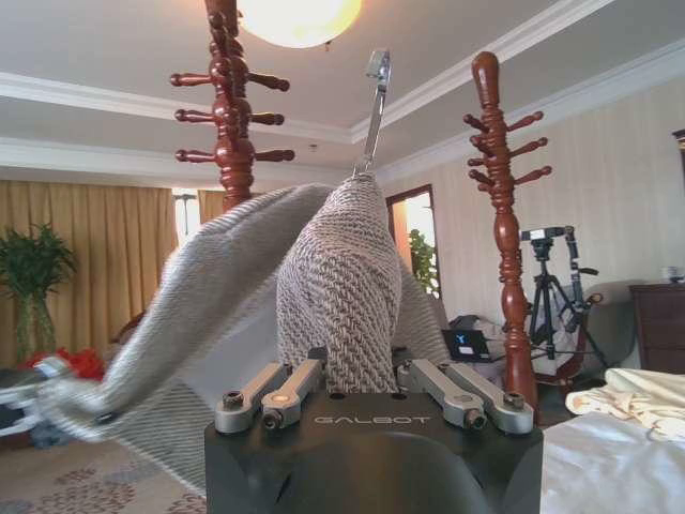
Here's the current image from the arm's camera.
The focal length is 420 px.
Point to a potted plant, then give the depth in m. 33,274, 3.78 m
